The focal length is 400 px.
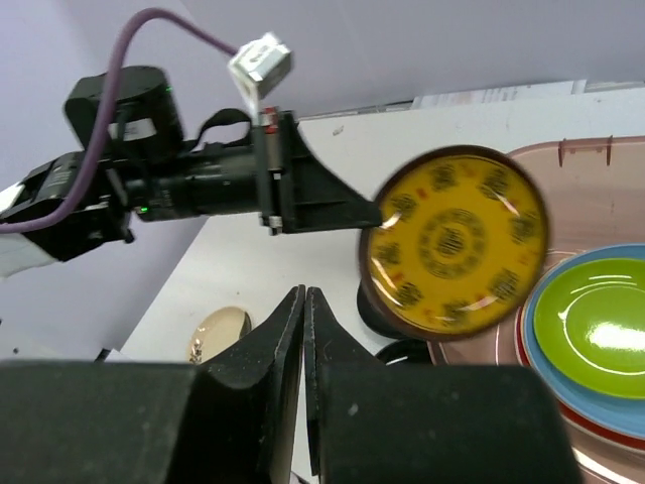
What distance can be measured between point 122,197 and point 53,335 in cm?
66.2

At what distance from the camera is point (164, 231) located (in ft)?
3.140

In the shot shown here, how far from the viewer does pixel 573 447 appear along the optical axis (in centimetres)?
39.0

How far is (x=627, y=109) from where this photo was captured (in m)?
0.580

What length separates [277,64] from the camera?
12.16 inches

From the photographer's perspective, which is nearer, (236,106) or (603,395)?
(603,395)

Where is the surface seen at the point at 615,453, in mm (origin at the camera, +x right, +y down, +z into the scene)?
(276, 194, 369)

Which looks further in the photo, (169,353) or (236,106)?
(236,106)

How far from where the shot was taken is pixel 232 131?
1.050m

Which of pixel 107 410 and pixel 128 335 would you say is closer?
pixel 107 410

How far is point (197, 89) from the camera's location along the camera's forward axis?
96.9cm

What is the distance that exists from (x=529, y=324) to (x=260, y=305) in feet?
1.495

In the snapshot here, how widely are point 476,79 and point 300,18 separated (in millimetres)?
382

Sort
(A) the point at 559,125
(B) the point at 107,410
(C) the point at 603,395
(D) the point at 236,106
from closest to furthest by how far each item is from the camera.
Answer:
(B) the point at 107,410 → (C) the point at 603,395 → (A) the point at 559,125 → (D) the point at 236,106

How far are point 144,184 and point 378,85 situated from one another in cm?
70.7

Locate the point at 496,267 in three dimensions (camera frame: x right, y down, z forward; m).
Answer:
(0.123, 0.014, 0.280)

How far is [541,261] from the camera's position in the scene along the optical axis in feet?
0.850

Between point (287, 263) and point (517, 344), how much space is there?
0.436 meters

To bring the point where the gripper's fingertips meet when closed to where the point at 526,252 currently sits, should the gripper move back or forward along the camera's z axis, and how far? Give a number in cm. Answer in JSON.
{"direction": "forward", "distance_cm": 11.7}

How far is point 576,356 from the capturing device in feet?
1.298

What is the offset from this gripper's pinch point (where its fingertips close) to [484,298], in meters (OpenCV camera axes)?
(0.119, 0.019, 0.126)

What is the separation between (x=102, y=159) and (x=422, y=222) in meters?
0.255

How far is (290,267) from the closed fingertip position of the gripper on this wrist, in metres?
0.601

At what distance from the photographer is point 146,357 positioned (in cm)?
81.4

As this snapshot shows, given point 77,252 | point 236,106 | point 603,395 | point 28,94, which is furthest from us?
point 236,106

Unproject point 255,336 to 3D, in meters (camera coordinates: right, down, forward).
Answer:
(-0.016, 0.021, 0.094)

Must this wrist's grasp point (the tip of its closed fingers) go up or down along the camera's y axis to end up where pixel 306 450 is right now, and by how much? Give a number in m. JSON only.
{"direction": "down", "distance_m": 0.017}
